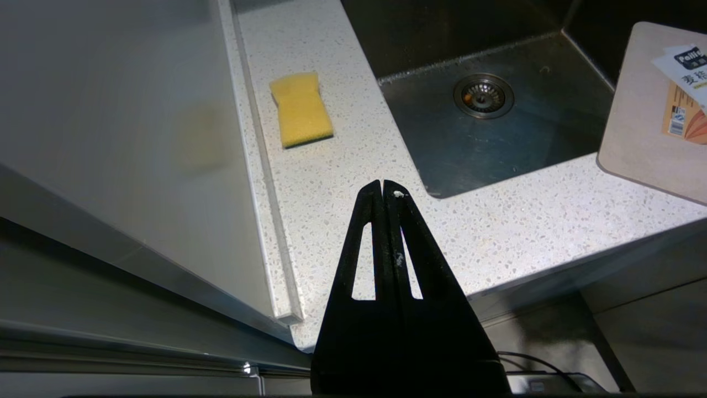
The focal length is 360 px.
Measured from the camera, the spot at (295, 155) is 40.8 cm away.
The distance between the lens and the spot at (692, 128) is 38.1 cm.
The photo places the spot at (655, 321) at a depth of 82.4 cm.
